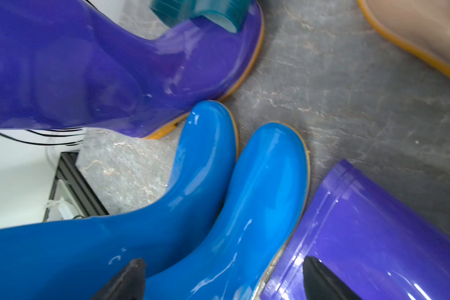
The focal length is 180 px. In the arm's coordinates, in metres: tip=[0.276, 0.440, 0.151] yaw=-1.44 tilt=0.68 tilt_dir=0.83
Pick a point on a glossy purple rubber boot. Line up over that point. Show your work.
Glossy purple rubber boot: pixel (413, 274)
Spot straight below the gripper: (268, 223)
Gap right in the image: about 0.097 m
Gap up in the image: about -0.015 m
Image right, in the arm's axes = (cos(yaw), sin(yaw)) = (cos(-1.44), sin(-1.44)) = (0.130, -0.991)
Image up, in the arm's axes = (-sin(yaw), cos(yaw)) = (0.991, 0.130)
Move = gap right * image right + gap up * image up = 0.097 * (0.130, -0.991) + (-0.015) * (0.991, 0.130) = (-0.002, -0.098) m
New position = tip + move = (0.276, 0.440) + (-0.002, -0.098) = (0.274, 0.342) m
Distance to move = sqrt((-0.002)^2 + (-0.098)^2) = 0.098 m
Lined up before moving (within 0.02 m)? 0.098 >= 0.02, so no
